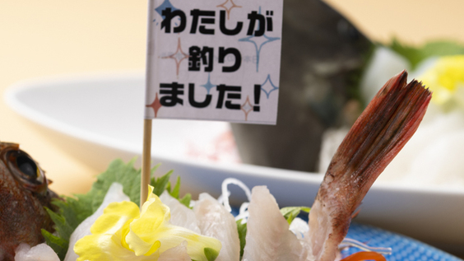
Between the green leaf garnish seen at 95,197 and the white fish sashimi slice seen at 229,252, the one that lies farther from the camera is the green leaf garnish.
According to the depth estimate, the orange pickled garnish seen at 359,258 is 26.3 cm from the camera.
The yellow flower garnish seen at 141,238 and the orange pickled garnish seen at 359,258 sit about 7.6 cm from each other.
